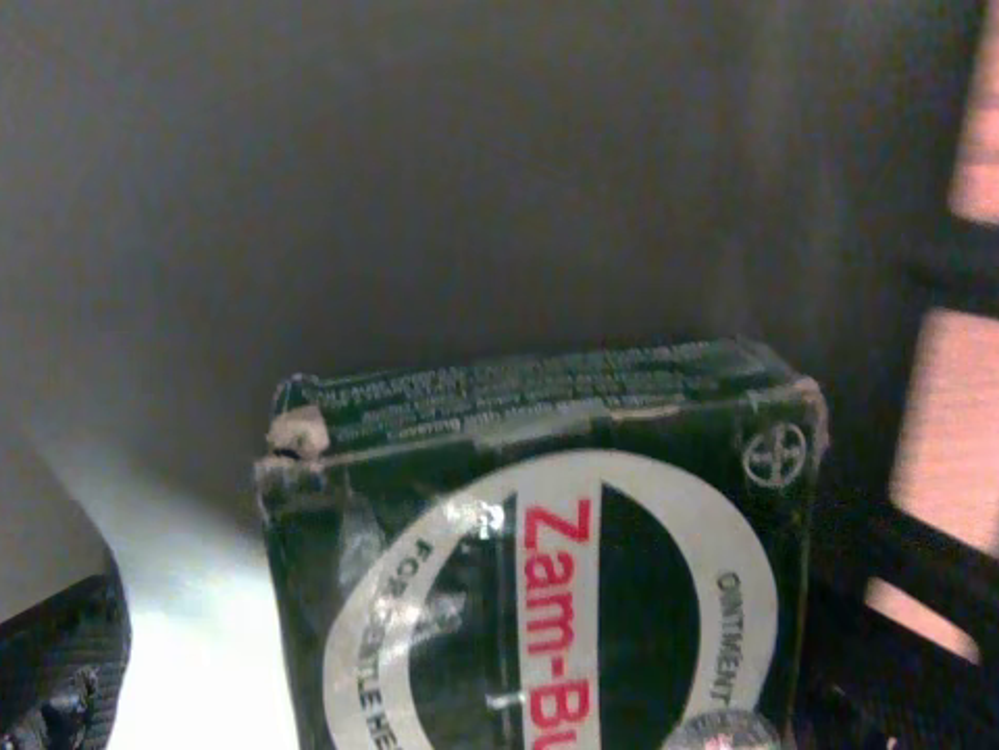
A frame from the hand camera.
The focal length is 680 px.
- Determine whether the teal packet is within 1 centimeter of the end-effector fingertips.
[A] Yes
[B] No
- B
